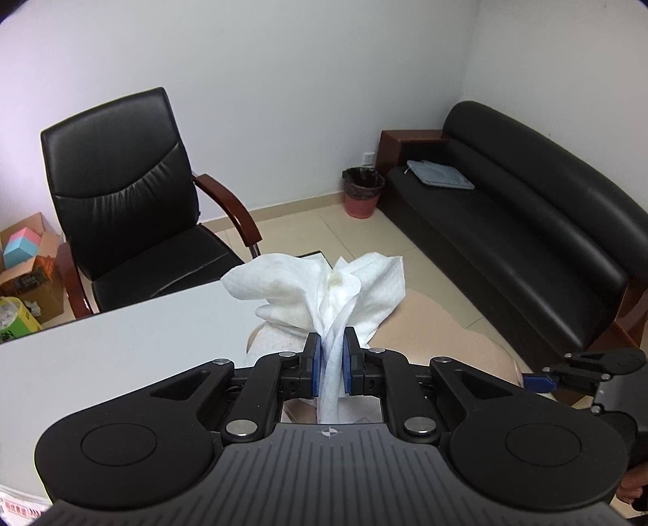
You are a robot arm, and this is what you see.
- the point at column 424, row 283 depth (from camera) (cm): 160
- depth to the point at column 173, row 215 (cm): 96
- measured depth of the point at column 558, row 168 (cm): 128
